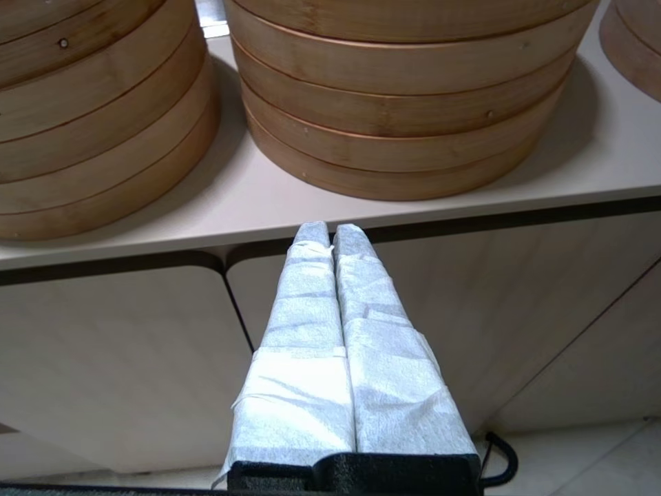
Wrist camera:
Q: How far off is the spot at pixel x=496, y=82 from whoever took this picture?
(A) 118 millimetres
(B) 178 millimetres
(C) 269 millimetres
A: C
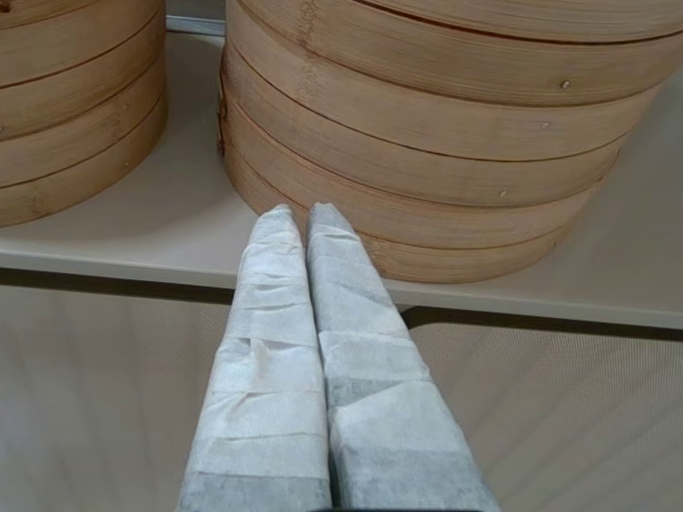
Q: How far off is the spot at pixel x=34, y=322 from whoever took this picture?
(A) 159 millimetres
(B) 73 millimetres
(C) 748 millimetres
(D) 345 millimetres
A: D
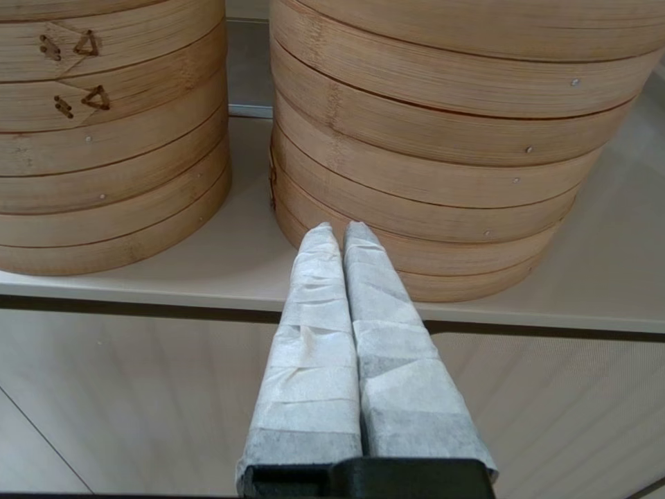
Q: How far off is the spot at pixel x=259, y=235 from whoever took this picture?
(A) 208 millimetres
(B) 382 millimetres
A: B
